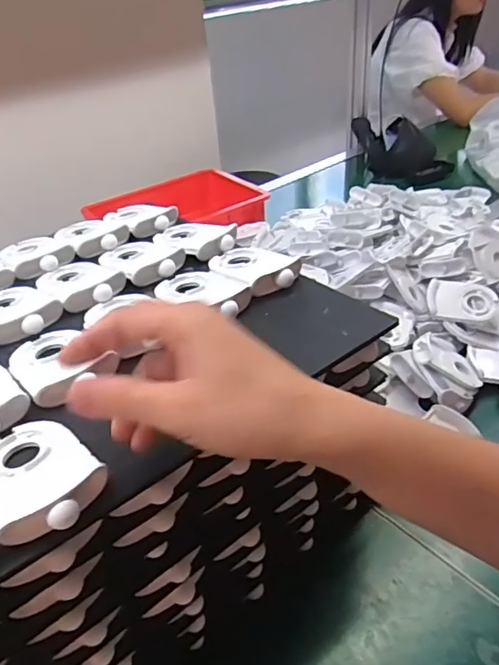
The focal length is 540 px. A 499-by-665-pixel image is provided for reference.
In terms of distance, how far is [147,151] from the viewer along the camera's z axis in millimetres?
1406

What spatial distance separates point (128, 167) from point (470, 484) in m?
1.325

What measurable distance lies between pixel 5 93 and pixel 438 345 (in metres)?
1.082

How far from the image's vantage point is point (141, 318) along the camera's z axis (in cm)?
26.5

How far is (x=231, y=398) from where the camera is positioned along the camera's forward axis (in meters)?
0.242

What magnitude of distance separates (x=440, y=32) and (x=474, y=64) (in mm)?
230

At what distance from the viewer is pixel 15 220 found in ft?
4.306

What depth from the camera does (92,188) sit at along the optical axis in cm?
139.6

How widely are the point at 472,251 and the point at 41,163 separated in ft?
3.409

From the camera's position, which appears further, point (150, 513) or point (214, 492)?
point (214, 492)

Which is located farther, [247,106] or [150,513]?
[247,106]

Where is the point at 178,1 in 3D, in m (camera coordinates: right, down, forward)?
(-0.164, -0.768, 1.234)

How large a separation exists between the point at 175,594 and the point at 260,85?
1.549 meters

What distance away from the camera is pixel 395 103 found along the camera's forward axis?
156.2 cm

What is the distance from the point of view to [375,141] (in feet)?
4.427

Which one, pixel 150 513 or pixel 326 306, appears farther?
pixel 326 306

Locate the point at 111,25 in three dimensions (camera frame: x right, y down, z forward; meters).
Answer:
(-0.316, -0.701, 1.215)

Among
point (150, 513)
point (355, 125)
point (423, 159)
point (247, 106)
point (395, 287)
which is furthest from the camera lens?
point (247, 106)

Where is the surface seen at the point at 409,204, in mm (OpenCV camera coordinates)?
(276, -219, 923)

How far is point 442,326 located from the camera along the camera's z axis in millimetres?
685

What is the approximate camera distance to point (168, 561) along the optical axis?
34.3cm

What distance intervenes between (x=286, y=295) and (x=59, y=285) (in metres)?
0.192

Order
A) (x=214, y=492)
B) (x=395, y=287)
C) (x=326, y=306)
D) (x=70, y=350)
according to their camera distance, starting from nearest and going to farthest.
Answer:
(x=70, y=350) → (x=214, y=492) → (x=326, y=306) → (x=395, y=287)
